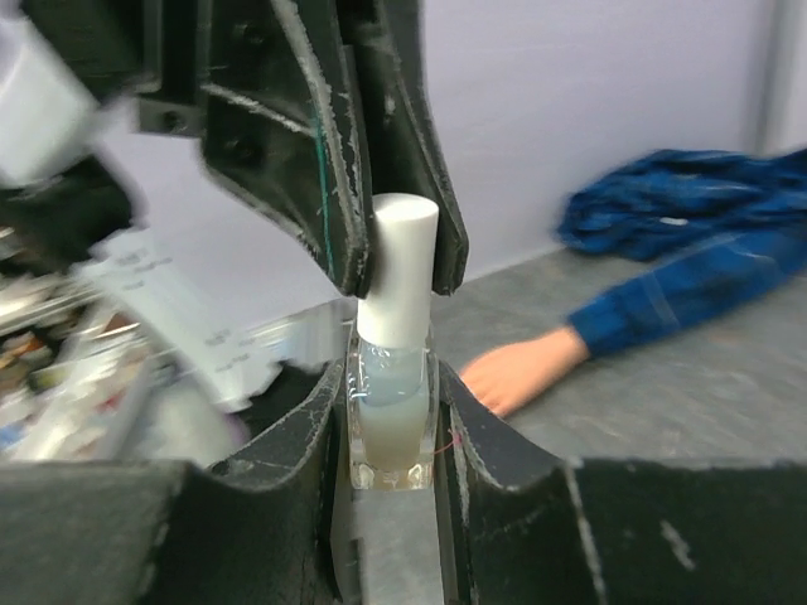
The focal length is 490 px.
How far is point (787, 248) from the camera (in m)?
0.578
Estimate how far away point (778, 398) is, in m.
0.470
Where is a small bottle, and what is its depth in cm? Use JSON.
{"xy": [391, 371], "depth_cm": 10.8}
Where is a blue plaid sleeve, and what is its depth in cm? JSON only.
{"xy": [726, 270], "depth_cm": 55.9}
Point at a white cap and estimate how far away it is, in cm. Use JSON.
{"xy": [394, 315], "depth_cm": 10.5}
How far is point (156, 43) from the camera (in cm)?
12.7
